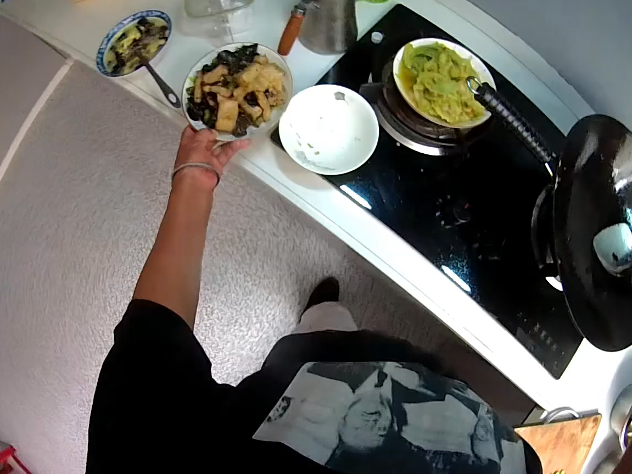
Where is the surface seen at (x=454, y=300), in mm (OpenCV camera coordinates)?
(240, 105, 540)

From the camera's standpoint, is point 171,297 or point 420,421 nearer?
point 420,421

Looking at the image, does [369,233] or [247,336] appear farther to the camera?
[247,336]

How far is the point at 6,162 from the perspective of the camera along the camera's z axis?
135.1 cm

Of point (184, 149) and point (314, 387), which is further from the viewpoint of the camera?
point (184, 149)

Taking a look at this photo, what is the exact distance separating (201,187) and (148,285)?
14.6 cm

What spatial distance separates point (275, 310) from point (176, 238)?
3.262 ft

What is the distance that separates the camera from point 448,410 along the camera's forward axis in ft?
0.79

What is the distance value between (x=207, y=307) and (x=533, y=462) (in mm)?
1300

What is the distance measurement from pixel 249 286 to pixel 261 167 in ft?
2.84

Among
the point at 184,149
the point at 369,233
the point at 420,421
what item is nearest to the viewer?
the point at 420,421

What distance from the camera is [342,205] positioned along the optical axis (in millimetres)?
559

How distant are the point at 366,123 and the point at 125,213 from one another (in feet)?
4.08

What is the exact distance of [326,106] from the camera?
1.754ft

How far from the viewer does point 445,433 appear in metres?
0.22

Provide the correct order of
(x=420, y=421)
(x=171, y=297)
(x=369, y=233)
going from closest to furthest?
1. (x=420, y=421)
2. (x=171, y=297)
3. (x=369, y=233)

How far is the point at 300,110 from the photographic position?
526 mm

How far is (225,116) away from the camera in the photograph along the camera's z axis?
0.46 m

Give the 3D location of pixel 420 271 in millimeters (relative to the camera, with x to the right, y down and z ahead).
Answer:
(176, 56, 545)

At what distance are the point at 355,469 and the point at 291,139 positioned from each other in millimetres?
460

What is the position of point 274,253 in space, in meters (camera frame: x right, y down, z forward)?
(-0.166, 0.068, 1.356)

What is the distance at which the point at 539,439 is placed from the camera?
1.625 feet

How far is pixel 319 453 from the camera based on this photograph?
19.0 cm
